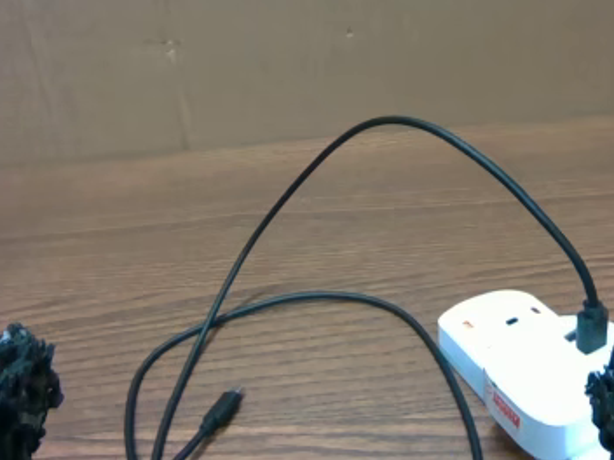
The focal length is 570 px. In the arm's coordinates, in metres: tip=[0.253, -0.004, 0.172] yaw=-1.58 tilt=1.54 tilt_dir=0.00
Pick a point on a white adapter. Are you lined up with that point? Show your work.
White adapter: at (506, 338)
Where the gripper would land if it went straight down: below the picture
Error right in the picture ≈ 0.073 m
Error up in the picture ≈ 0.148 m
Picture right, in the arm's axes = (cos(yaw), sin(yaw)) = (cos(-1.58), sin(-1.58)) = (-0.009, -1.000)
Picture up, in the arm's axes = (-sin(yaw), cos(yaw)) = (1.000, -0.009)
Move = error right * picture right + error up * picture up = 0.073 * (-0.009, -1.000) + 0.148 * (1.000, -0.009) = (0.147, -0.074) m
Goal = tip + move = (0.253, -0.004) + (0.147, -0.074) = (0.400, -0.078) m
Distance to move = sqrt(0.147^2 + (-0.074)^2) = 0.165 m
Lined up (within 0.02 m)? 0.165 >= 0.02, so no
